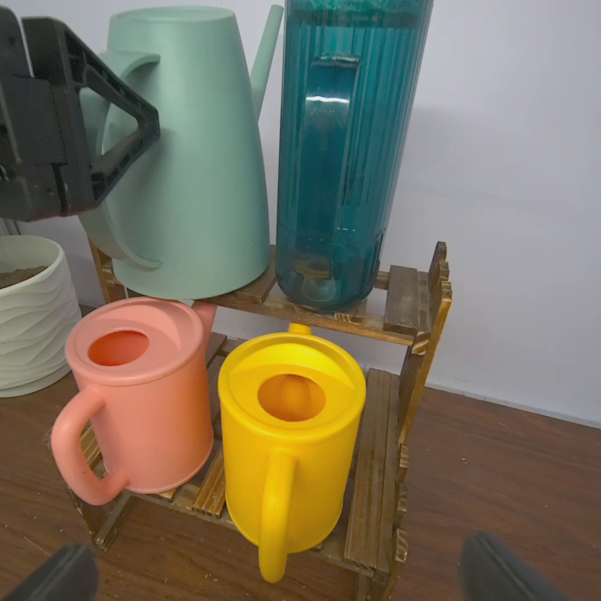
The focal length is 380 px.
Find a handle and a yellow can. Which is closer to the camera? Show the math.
Handle: pixel (283, 464), depth ≈ 20.6 cm
Yellow can: pixel (290, 384), depth ≈ 24.9 cm
Compare the depths: 20.6 < 24.9
Closer to the camera: handle
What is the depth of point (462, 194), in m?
0.485
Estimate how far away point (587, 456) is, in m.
0.526
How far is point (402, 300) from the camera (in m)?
0.311
